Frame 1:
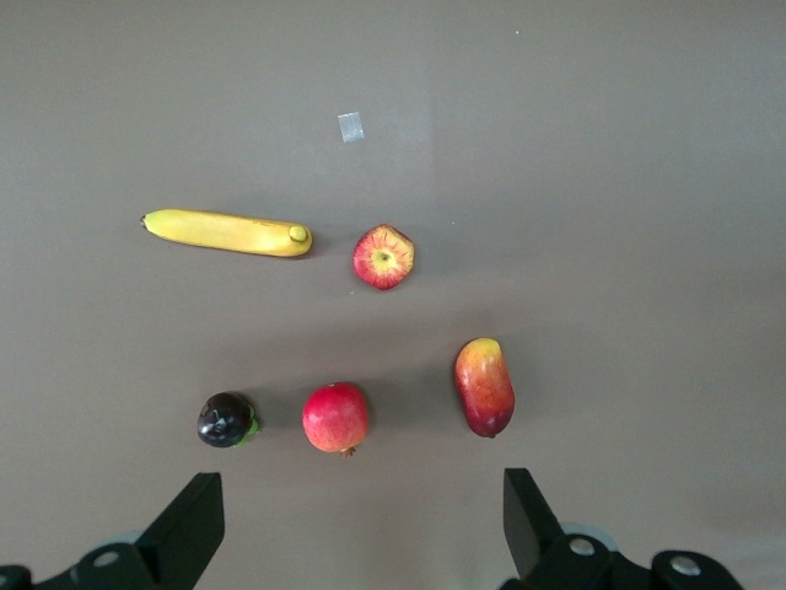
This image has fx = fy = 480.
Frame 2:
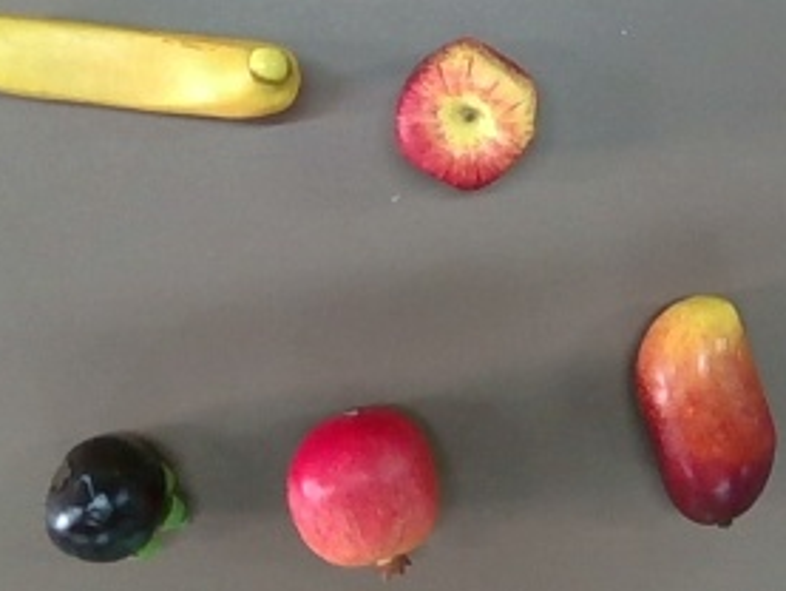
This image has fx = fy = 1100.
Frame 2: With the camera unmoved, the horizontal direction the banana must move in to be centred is right.
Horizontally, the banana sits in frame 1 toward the left.
